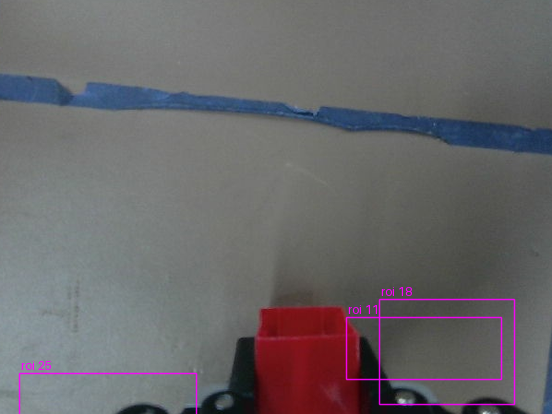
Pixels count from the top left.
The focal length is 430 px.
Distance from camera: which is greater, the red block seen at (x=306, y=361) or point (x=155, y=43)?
point (x=155, y=43)

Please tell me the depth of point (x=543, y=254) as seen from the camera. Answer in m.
0.170m

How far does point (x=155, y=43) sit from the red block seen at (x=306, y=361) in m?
0.127m

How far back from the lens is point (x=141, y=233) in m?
0.166m

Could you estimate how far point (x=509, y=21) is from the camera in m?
0.167m

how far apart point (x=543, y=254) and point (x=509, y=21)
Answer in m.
0.092m

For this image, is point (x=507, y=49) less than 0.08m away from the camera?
no

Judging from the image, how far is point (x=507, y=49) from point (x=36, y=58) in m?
0.181m

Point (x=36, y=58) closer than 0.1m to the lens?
no

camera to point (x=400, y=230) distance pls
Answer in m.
0.168m

